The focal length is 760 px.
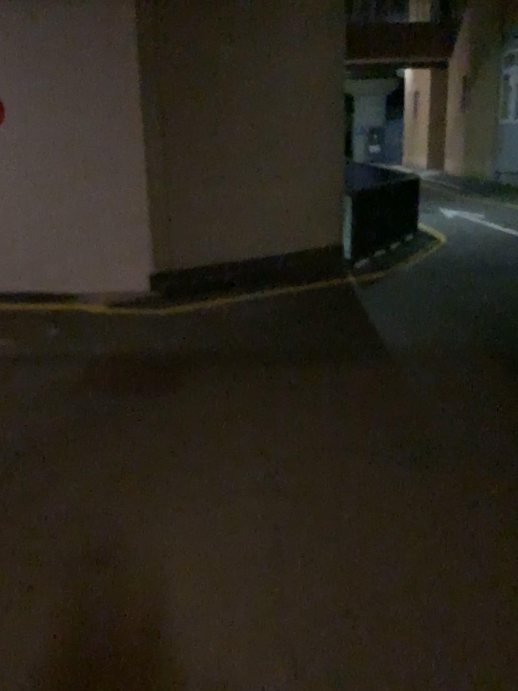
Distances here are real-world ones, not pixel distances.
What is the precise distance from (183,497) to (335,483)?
69cm

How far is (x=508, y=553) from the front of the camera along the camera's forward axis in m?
2.80

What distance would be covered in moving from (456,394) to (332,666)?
8.59ft

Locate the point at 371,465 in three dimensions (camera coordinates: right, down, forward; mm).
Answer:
(536, 574, 3619)

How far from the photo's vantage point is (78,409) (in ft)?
14.6

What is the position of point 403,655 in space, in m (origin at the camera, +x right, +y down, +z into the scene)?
(0.43, 0.93, 2.26)

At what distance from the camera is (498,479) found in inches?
135

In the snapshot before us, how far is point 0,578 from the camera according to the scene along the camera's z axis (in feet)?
8.86

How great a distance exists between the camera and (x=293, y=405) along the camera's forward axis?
449 cm

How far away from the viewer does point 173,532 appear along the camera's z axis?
3.02 m

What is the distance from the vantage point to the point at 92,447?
153 inches

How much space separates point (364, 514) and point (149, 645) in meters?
1.15

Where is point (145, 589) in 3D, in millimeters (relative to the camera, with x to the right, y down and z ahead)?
(-395, 846, 2614)

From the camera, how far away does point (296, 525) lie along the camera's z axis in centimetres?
306

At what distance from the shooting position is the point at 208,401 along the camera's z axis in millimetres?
4573
